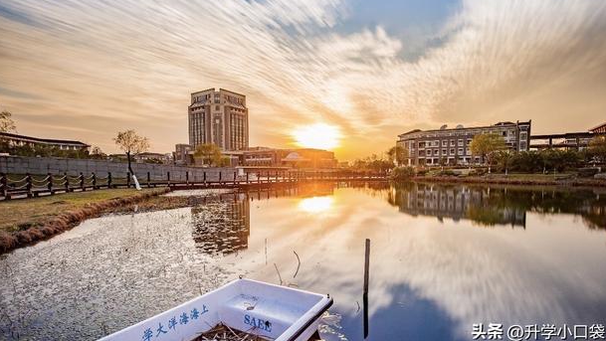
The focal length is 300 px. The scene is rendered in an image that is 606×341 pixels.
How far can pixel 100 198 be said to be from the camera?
27.2 meters

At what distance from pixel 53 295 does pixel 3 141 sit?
47.1 m

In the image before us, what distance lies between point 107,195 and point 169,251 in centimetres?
2033

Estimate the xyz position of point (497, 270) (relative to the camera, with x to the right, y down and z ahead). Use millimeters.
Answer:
(8391, 4359, 13276)

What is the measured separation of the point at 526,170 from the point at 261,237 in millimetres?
75677

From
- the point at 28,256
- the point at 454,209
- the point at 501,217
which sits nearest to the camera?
the point at 28,256

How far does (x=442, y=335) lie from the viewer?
807cm

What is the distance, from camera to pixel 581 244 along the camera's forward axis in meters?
17.9

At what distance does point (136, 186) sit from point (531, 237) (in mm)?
42083

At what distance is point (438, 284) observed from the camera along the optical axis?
11495mm

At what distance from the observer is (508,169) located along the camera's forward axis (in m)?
73.0

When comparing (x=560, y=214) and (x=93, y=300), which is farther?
(x=560, y=214)

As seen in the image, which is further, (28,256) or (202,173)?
(202,173)

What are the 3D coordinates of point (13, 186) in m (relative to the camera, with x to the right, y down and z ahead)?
(-27.31, 1.52, 28.08)

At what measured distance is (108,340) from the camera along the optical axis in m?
4.86

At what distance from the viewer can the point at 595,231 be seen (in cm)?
2106

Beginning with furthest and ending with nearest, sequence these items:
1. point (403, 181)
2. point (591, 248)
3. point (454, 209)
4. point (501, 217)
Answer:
point (403, 181)
point (454, 209)
point (501, 217)
point (591, 248)

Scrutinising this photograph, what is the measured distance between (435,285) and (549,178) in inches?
2534

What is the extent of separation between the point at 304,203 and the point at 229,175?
3749 centimetres

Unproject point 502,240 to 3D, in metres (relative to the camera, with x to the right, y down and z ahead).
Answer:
(12.25, 4.30, 18.90)

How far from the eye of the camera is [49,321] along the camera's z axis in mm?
7523

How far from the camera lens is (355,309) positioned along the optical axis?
30.0 ft

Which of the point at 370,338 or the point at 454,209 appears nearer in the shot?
the point at 370,338
